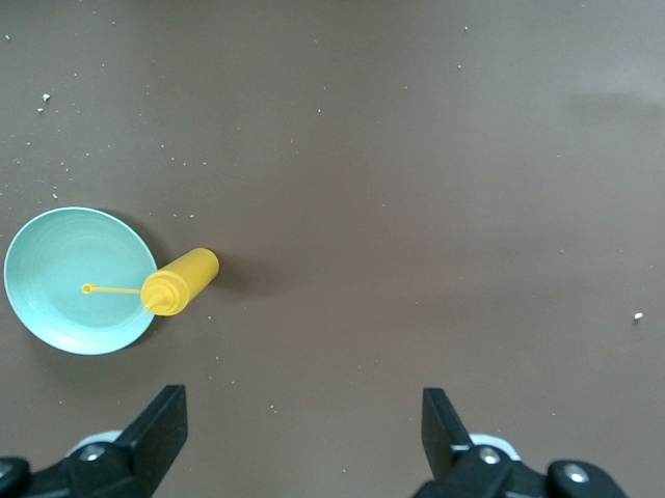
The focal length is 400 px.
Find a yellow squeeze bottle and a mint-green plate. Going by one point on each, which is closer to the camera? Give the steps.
Yellow squeeze bottle: at (169, 289), depth ≈ 39.2 cm
Mint-green plate: at (70, 248), depth ≈ 53.1 cm
Comparison: 39.2 < 53.1
Closer: yellow squeeze bottle
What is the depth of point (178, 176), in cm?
52.2
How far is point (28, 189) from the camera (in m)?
0.520
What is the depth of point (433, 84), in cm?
50.9
